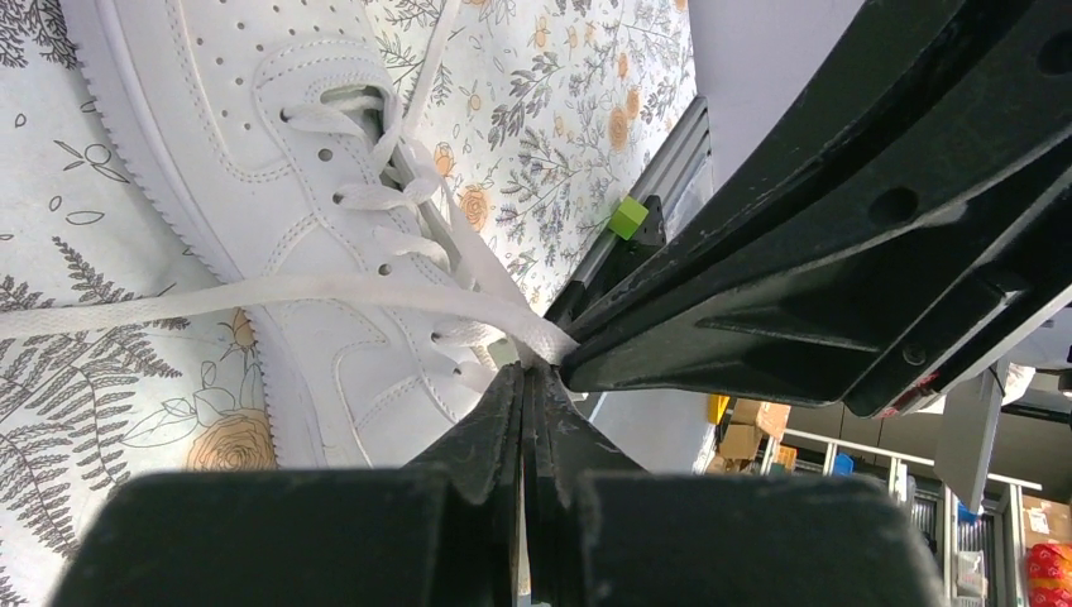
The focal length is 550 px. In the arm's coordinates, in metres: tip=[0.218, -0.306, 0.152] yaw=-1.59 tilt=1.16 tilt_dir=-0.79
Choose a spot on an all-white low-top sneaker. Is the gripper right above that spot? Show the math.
All-white low-top sneaker: pixel (250, 106)
Where the gripper would land: (418, 357)
Error right in the image ≈ -0.028 m
Error up in the image ≈ 0.075 m
Image right, in the arm's axes = (cos(yaw), sin(yaw)) = (cos(-1.59), sin(-1.59)) = (-0.019, -1.000)
Image up, in the arm's axes = (-sin(yaw), cos(yaw)) = (1.000, -0.019)
Move = error right * image right + error up * image up = -0.028 * (-0.019, -1.000) + 0.075 * (1.000, -0.019) = (0.076, 0.027) m
New position = tip + move = (0.218, -0.306) + (0.076, 0.027) = (0.294, -0.279) m
Length of the move = sqrt(0.076^2 + 0.027^2) = 0.081 m
Lined up (within 0.02 m)? 0.081 >= 0.02, so no
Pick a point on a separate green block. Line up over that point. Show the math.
Separate green block: pixel (631, 214)
Where the gripper would land: (418, 357)
Error right in the image ≈ 0.359 m
Error up in the image ≈ 0.051 m
Image right, in the arm's axes = (cos(yaw), sin(yaw)) = (cos(-1.59), sin(-1.59)) = (-0.019, -1.000)
Image up, in the arm's axes = (-sin(yaw), cos(yaw)) = (1.000, -0.019)
Move = error right * image right + error up * image up = 0.359 * (-0.019, -1.000) + 0.051 * (1.000, -0.019) = (0.044, -0.360) m
New position = tip + move = (0.218, -0.306) + (0.044, -0.360) = (0.262, -0.666) m
Length of the move = sqrt(0.044^2 + (-0.360)^2) = 0.363 m
Lined up to begin with (within 0.02 m)? 0.363 >= 0.02, so no
